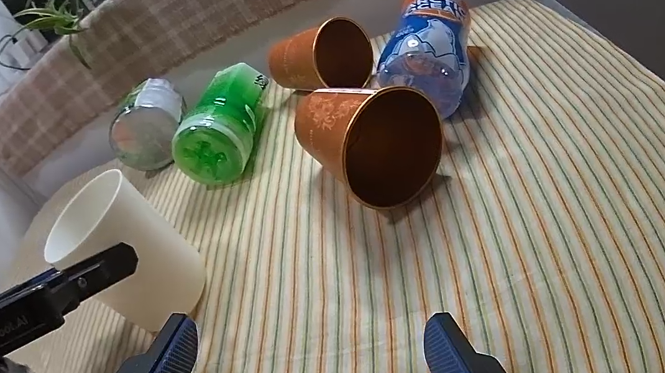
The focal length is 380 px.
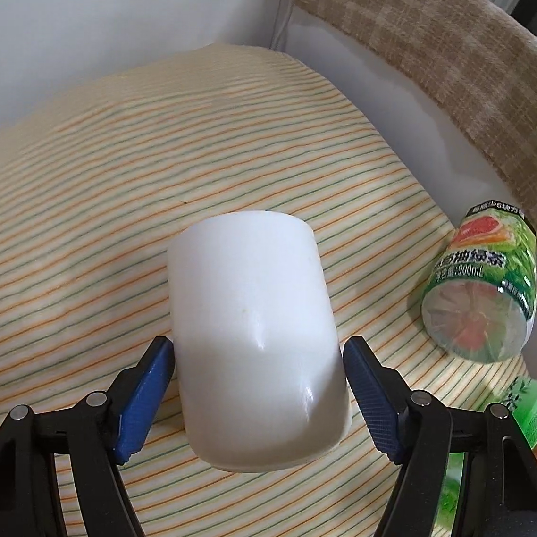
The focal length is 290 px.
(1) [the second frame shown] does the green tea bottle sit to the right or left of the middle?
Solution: Right.
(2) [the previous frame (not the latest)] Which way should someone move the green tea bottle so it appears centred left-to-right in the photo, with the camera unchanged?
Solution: Right.
